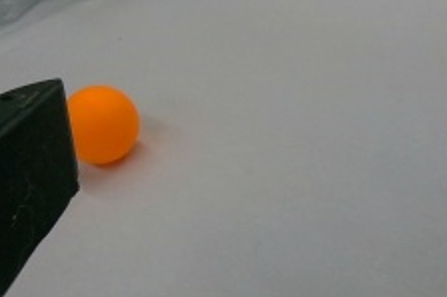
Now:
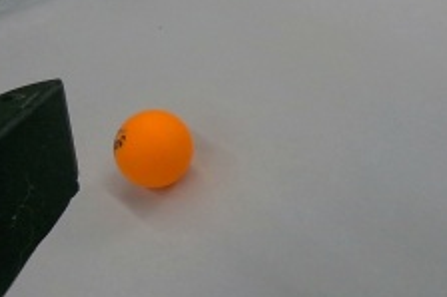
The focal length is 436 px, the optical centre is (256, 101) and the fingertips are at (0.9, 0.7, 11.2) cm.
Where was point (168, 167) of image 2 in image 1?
[111, 140]
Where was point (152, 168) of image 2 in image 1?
[95, 139]
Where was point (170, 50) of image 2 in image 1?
[130, 56]
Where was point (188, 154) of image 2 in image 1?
[135, 129]
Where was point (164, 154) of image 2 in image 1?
[107, 127]
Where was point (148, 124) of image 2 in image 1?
[90, 98]
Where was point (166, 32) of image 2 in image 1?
[127, 43]
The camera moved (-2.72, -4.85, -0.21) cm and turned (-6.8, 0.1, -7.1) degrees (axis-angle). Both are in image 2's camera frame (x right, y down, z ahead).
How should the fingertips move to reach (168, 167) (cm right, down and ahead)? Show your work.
Same point in image 1: (111, 140)
Lens distortion: small
Corrected for the turn = (111, 140) rotated by (6.8, -0.1, 7.1) degrees = (110, 70)
Parallax in y = 70 − 167 = -97 px
Pixels from centre = 70 − 101 = -31 px
Depth = (focal length × move down − pixels from centre × move ahead) ÷ parallax = (436 × (-4.85) − (-31) × (-0.21)) ÷ (-97) = (-2114.6 − 6.51) ÷ (-97) = -2121.11 ÷ (-97) = 21.9 cm
Right of the camera = (x − centre x) × depth ÷ focal length = (168 − 256) × 21.9 ÷ 436 = -4.4 cm
Down from the camera = (y − centre y) × depth ÷ focal length = (167 − 101) × 21.9 ÷ 436 = 3.3 cm
From the fingertips = (right, down, depth) − fingertips = (-4.4, 3.3, 21.9) − (0.9, 0.7, 11.2) = (-5.3, 2.6, 10.7) cm
Would closing now pinch that exact spot? no
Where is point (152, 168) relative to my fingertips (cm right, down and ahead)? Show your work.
Same point in image 1: (95, 139)
Lens distortion: small
Corrected for the turn = (95, 139) rotated by (6.8, -0.1, 7.1) degrees = (94, 67)
Parallax in y = 67 − 168 = -101 px
Pixels from centre = 67 − 101 = -34 px
Depth = (focal length × move down − pixels from centre × move ahead) ÷ parallax = (436 × (-4.85) − (-34) × (-0.21)) ÷ (-101) = (-2114.6 − 7.14) ÷ (-101) = -2121.74 ÷ (-101) = 21.0 cm
Right of the camera = (x − centre x) × depth ÷ focal length = (152 − 256) × 21.0 ÷ 436 = -5.0 cm
Down from the camera = (y − centre y) × depth ÷ focal length = (168 − 101) × 21.0 ÷ 436 = 3.2 cm
From the fingertips = (right, down, depth) − fingertips = (-5.0, 3.2, 21.0) − (0.9, 0.7, 11.2) = (-5.9, 2.5, 9.8) cm
Would closing now pinch that exact spot? no
